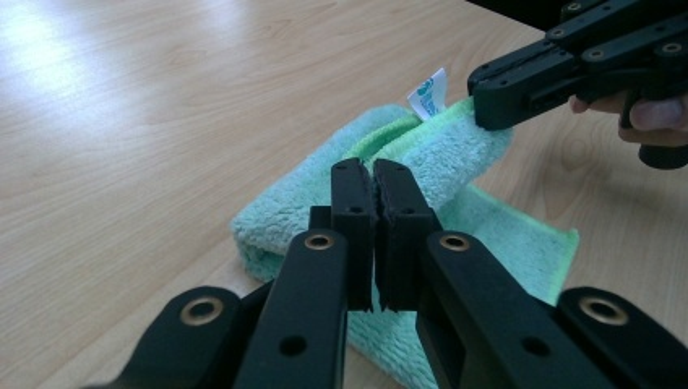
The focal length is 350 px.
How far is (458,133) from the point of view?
0.487 feet

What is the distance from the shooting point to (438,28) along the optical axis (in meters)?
0.374

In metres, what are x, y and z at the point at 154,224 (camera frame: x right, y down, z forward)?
(-0.096, 0.015, 0.178)

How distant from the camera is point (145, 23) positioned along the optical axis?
307mm

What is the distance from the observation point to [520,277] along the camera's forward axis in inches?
7.22

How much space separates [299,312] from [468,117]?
12.8cm

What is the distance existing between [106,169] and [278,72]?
0.144m

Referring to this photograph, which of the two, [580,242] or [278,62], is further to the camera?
[278,62]

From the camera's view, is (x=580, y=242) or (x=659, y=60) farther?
(x=580, y=242)

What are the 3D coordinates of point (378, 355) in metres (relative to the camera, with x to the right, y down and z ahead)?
(0.014, 0.065, 0.142)

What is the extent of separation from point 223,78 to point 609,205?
0.285 meters

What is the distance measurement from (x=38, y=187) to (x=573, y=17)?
28.7 cm

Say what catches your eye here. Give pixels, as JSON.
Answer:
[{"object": "white label", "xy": [429, 94]}]

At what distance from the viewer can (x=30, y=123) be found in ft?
0.695

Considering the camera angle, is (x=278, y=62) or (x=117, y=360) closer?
(x=117, y=360)

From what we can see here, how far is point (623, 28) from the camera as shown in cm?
16.1

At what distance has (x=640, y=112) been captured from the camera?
153 mm

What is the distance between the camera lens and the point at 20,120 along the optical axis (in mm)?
213
